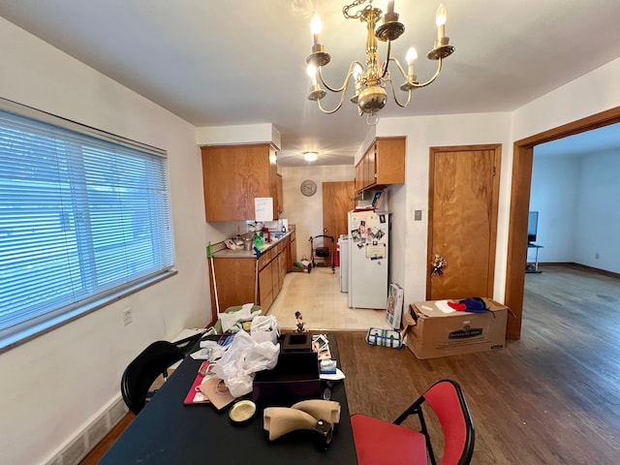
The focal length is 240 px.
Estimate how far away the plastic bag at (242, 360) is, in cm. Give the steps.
Edges: (271, 341), (233, 396)
Actual span ≈ 29.8 cm
Apparent span = √((271 - 233)² + (396 - 341)²) = 67 px
Depth = focal length · actual span / apparent span = 240 · 29.8 / 67 = 106.7 cm
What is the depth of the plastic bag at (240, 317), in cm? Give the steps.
Edges: (216, 328), (256, 305)
Actual span ≈ 37.6 cm
Apparent span = √((256 - 216)² + (328 - 305)²) = 46 px
Depth = focal length · actual span / apparent span = 240 · 37.6 / 46 = 196.2 cm
